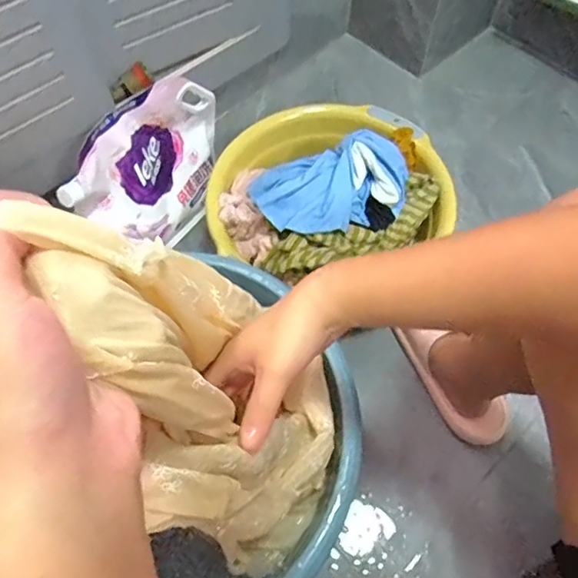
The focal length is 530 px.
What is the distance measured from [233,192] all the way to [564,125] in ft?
2.246

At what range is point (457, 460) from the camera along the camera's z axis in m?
0.757

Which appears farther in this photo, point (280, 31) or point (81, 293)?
point (280, 31)

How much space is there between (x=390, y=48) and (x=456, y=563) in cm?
100.1

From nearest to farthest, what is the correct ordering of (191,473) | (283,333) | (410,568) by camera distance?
(191,473)
(283,333)
(410,568)

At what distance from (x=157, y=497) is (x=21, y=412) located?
0.607 feet

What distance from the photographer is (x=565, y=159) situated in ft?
3.361

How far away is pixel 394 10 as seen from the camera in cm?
107.8

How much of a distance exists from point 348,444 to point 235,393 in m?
0.249

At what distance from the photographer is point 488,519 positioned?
72.9 cm

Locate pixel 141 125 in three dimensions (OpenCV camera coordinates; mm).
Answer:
(-218, -242, 780)

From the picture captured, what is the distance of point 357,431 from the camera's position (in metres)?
0.619

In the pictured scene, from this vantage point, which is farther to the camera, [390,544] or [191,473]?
[390,544]

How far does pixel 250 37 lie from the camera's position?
98.4 centimetres

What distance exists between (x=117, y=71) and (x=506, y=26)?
2.789ft

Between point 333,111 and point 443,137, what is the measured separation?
298 mm

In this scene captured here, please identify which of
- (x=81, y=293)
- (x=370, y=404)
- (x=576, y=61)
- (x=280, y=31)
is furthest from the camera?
(x=576, y=61)

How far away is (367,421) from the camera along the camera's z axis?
0.778 meters

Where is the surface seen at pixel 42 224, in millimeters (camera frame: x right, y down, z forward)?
(-89, -23, 191)

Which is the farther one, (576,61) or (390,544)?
(576,61)

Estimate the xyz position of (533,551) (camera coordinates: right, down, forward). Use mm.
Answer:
(328, 352, 707)

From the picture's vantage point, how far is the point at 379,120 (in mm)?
869

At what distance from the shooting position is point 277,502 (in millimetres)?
439
